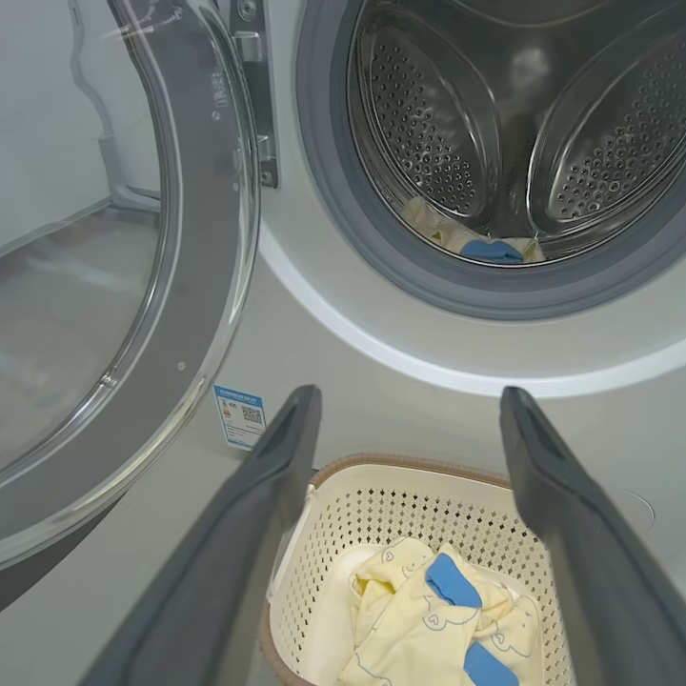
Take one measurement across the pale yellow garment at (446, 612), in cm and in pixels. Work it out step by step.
Real size ~ 18.8 cm
Edges: (353, 612), (536, 612)
Size in the image = 536 - 353 = 183 px
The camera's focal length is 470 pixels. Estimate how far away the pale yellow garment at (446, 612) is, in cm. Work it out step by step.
Distance from the camera = focal length * real size / size in the image = 470 * 18.8 / 183 = 48.3 cm
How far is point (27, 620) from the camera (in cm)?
47.1
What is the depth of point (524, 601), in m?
0.485
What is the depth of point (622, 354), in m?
0.418
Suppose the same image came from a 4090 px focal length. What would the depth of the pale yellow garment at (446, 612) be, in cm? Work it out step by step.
Distance from the camera = focal length * real size / size in the image = 4090 * 18.8 / 183 = 420.2 cm
